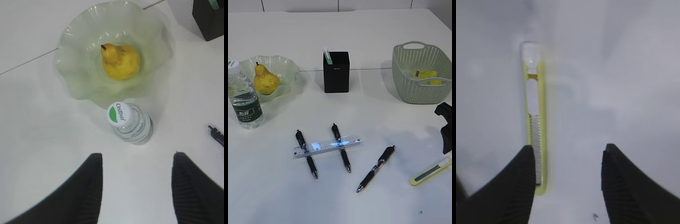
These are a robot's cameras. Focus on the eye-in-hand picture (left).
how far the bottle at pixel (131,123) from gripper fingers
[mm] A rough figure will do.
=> 182
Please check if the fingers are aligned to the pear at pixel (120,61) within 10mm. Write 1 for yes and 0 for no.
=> 0
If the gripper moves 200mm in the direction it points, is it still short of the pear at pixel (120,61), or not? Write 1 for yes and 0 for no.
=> 1
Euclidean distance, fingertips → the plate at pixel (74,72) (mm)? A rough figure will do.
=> 388
